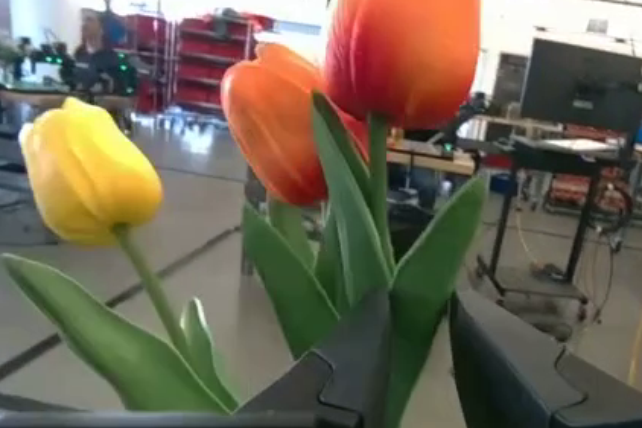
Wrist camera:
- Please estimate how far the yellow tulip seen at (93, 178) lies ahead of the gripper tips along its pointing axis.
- Approximately 4.8 centimeters.
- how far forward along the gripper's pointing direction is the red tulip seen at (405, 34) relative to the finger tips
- Approximately 1.7 centimeters.
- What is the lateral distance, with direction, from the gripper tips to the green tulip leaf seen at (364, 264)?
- Left: 1.5 centimeters.
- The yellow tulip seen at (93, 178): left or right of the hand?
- Left.
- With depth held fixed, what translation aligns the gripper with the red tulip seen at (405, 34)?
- Left: 0.6 centimeters / up: 5.7 centimeters.
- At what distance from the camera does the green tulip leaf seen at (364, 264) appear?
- Approximately 11.1 centimeters.
